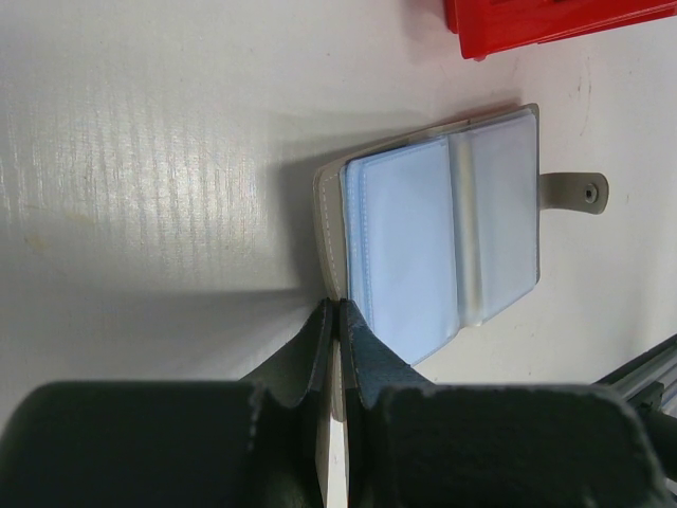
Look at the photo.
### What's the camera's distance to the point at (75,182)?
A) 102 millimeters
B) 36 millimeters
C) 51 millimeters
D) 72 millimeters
A

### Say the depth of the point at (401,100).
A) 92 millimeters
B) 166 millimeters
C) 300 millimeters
B

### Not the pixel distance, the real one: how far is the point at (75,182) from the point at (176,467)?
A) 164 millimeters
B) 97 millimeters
B

